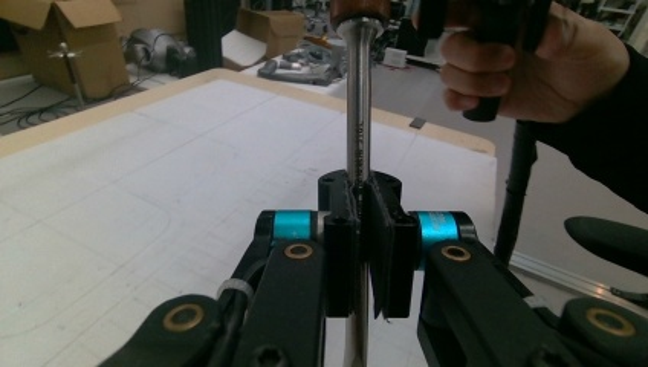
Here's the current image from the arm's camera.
(1) the depth at the point at [43, 343]? A rough figure will do.
Solution: 8 inches.
(2) Report the depth value at the point at [164, 112]. A rough figure will do.
Solution: 19 inches.
(3) Estimate the distance from the camera to the point at [407, 132]. A rough figure will do.
Solution: 21 inches.
(4) What distance separates the point at [358, 68] from the camera? A rough figure will do.
Solution: 4 inches.
(5) Which sits closer to the camera, the point at [167, 127] or the point at [408, 341], in this frame?
Solution: The point at [408, 341].
(6) The point at [156, 38] — depth? A rough figure will do.
Solution: 89 inches.
(7) how far away is the point at [408, 341] from the point at [156, 38]
A rough figure will do.
Solution: 103 inches.
